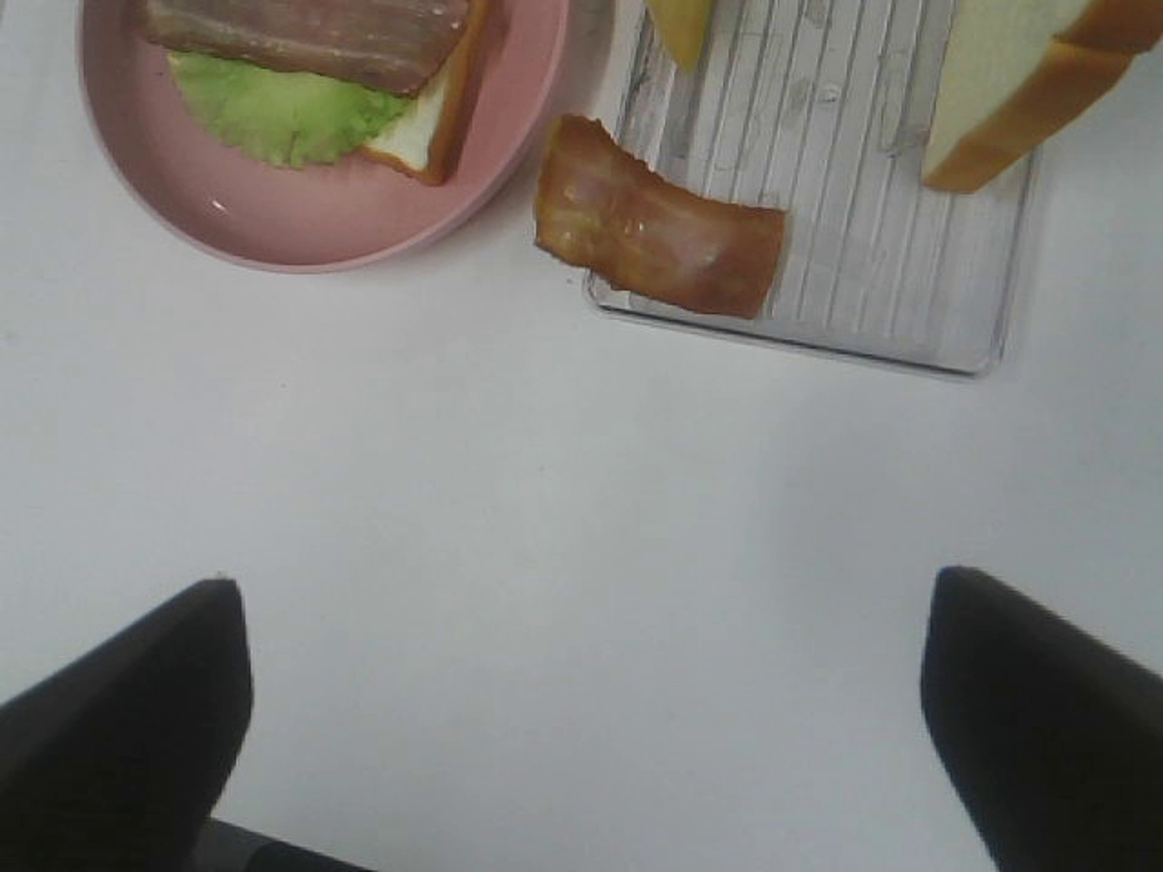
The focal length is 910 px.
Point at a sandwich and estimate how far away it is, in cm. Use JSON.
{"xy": [300, 82], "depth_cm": 35.9}
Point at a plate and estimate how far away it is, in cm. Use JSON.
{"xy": [320, 218], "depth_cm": 37.4}
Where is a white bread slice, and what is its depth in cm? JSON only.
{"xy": [1027, 62], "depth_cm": 23.6}
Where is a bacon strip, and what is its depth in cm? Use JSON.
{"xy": [664, 244], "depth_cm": 34.2}
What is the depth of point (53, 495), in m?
0.399
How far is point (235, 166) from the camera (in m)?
0.384
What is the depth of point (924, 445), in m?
0.329
